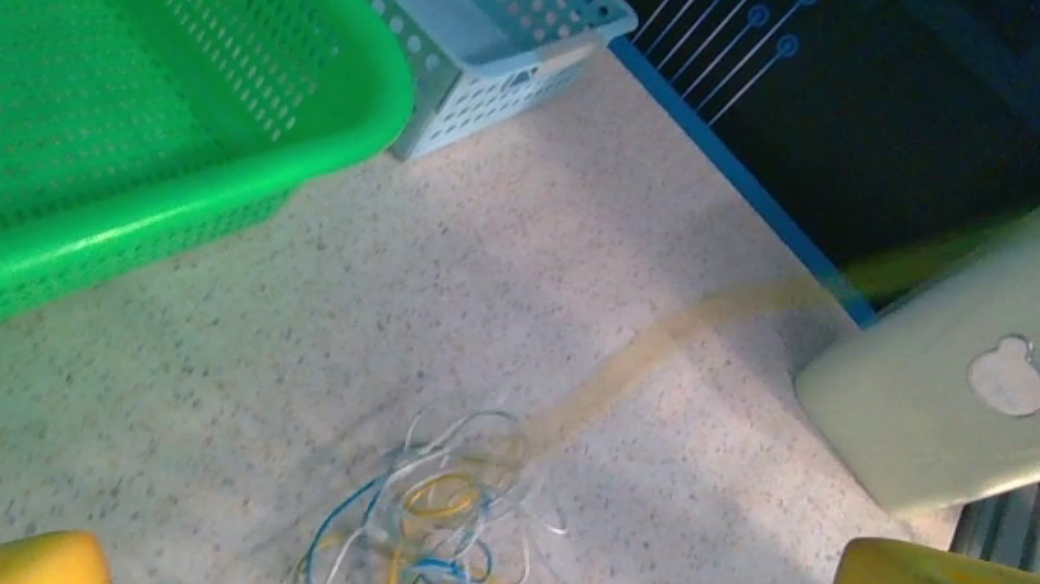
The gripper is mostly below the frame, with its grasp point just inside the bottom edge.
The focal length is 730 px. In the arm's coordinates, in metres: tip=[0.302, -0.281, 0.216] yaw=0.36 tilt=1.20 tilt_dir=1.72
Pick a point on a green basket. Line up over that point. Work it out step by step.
Green basket: pixel (113, 51)
Where the gripper would land: below the picture
Error right in the picture ≈ -0.109 m
Error up in the picture ≈ 0.307 m
Picture right, in the arm's axes = (cos(yaw), sin(yaw)) = (cos(0.36), sin(0.36)) = (0.936, 0.352)
Picture up, in the arm's axes = (-sin(yaw), cos(yaw)) = (-0.352, 0.936)
Move = error right · picture right + error up · picture up = -0.109 · (0.936, 0.352) + 0.307 · (-0.352, 0.936) = (-0.210, 0.249) m
Goal = tip + move = (0.302, -0.281) + (-0.210, 0.249) = (0.092, -0.032) m
Length of the move = √((-0.210)² + 0.249²) = 0.326 m
Already lined up (within 0.02 m)? 0.326 ≥ 0.02, so no
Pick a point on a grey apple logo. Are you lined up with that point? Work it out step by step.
Grey apple logo: pixel (1007, 376)
Where the gripper would land: below the picture
Error right in the picture ≈ 0.383 m
Error up in the picture ≈ 0.194 m
Picture right, in the arm's axes = (cos(yaw), sin(yaw)) = (cos(0.36), sin(0.36)) = (0.936, 0.352)
Picture up, in the arm's axes = (-sin(yaw), cos(yaw)) = (-0.352, 0.936)
Move = error right · picture right + error up · picture up = 0.383 · (0.936, 0.352) + 0.194 · (-0.352, 0.936) = (0.290, 0.316) m
Goal = tip + move = (0.302, -0.281) + (0.290, 0.316) = (0.592, 0.035) m
Length of the move = √(0.290² + 0.316²) = 0.429 m
Lined up (within 0.02 m)? 0.429 ≥ 0.02, so no
